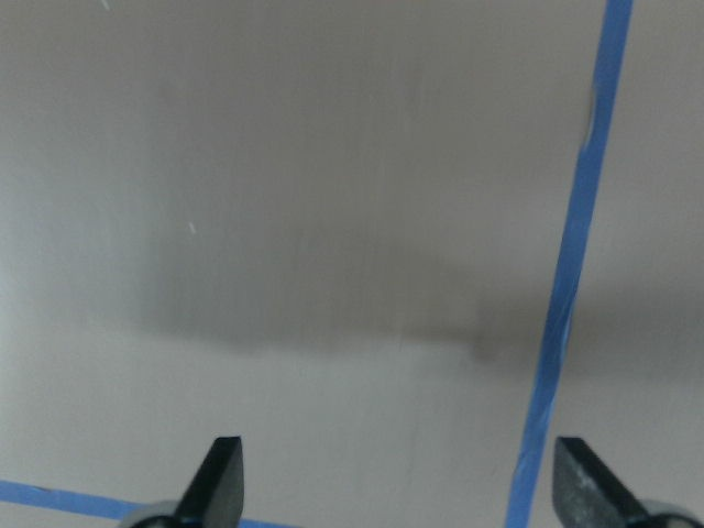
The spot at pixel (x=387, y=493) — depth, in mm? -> 233 mm
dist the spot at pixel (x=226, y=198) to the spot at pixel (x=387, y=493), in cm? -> 15.1 cm
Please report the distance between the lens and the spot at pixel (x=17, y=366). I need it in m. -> 0.231 m
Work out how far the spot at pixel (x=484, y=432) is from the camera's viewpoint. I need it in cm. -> 22.6 cm
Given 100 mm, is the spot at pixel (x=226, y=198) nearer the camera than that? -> nope
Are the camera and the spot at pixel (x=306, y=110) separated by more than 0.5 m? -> nope
